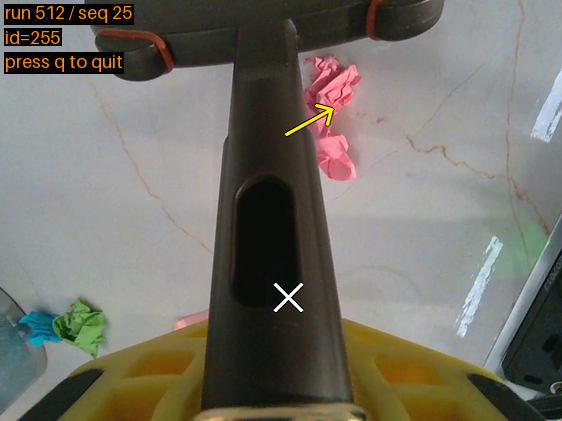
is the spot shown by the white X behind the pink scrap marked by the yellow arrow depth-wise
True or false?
false
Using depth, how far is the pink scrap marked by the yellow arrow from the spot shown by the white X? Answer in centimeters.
15.8
